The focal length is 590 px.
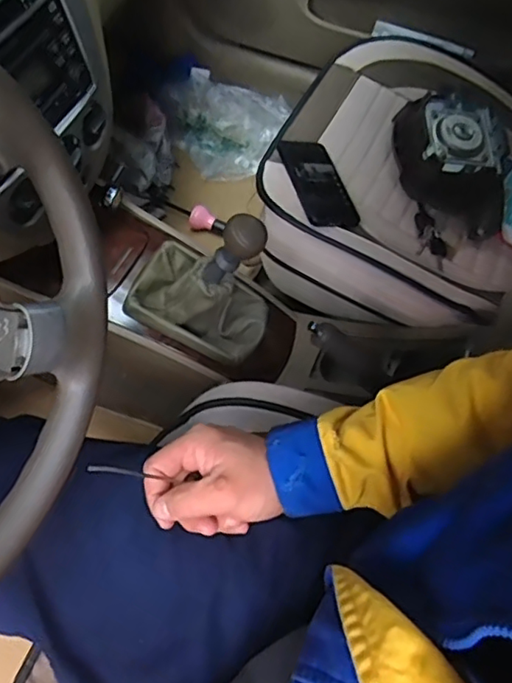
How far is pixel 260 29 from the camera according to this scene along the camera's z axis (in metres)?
1.160

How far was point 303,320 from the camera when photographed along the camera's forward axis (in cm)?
85.4

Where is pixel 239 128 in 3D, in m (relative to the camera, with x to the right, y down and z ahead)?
(-0.039, -0.482, 1.293)

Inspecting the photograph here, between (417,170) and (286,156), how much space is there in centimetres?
19.5

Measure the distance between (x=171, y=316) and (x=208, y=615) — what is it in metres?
0.392

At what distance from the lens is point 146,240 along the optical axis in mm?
832

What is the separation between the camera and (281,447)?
484 millimetres

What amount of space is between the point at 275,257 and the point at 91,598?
48.3 centimetres

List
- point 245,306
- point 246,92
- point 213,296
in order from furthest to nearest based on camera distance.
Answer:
point 246,92, point 245,306, point 213,296

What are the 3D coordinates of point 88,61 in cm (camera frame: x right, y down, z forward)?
(-19.3, -32.2, 64.9)

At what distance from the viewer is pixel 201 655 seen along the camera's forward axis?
470mm

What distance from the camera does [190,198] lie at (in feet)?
3.795

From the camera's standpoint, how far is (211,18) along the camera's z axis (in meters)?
1.183

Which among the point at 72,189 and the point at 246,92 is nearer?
the point at 72,189

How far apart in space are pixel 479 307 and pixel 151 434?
48.4cm

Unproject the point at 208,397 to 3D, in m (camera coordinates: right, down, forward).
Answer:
(-0.054, 0.062, 0.667)

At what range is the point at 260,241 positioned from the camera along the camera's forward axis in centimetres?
63.8

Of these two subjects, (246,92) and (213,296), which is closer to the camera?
(213,296)

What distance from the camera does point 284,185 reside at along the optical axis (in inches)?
32.39

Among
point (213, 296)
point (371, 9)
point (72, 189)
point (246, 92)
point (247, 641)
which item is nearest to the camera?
point (72, 189)

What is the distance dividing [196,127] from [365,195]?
576 millimetres

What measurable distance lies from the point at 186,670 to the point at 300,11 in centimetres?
109.2

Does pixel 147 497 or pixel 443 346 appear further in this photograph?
pixel 443 346
